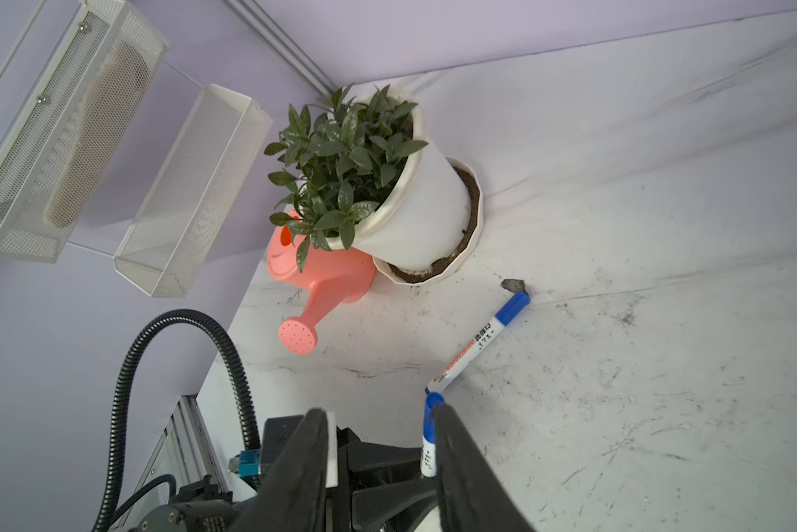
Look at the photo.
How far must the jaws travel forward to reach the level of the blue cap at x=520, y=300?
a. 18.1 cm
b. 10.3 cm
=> a.
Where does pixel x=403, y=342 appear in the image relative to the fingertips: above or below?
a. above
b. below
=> a.
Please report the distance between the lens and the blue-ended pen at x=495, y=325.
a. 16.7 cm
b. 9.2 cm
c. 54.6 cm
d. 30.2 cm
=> d.
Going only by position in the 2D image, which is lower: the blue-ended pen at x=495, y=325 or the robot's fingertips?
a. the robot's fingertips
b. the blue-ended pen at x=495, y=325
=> a.
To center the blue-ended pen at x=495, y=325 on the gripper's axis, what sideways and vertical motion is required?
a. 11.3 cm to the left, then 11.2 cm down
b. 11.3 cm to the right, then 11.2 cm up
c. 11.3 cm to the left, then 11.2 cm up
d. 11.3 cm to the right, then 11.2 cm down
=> d.
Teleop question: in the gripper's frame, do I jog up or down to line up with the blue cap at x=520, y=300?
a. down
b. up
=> a.
